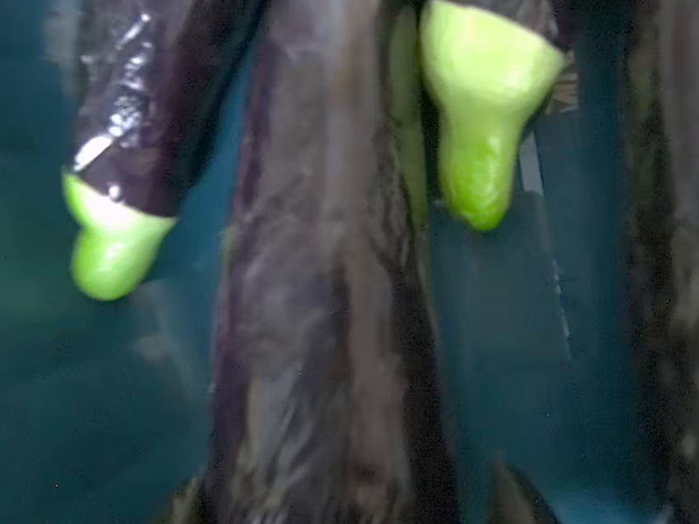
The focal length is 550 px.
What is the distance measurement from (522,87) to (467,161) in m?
0.014

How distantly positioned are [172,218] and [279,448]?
55mm

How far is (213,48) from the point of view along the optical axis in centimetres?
9.7

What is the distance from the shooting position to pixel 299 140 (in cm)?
8.0

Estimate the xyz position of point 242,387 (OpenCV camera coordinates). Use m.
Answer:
(-0.015, 0.016, 0.079)

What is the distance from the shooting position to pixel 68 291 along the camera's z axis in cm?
11.2

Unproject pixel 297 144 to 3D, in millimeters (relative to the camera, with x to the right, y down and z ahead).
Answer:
(-8, -16, 80)

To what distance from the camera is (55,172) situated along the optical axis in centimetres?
11.5

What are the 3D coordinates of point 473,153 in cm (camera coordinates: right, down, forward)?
(2.0, -1.7, 9.0)

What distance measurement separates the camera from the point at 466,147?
3.54 inches

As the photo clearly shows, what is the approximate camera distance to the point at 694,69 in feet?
0.227

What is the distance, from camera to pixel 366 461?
0.249ft

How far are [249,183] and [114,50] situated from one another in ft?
0.124

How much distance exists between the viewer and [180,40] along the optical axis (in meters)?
0.094

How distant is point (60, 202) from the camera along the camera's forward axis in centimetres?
11.4

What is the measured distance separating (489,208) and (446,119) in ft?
0.053

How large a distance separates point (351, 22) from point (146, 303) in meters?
0.074
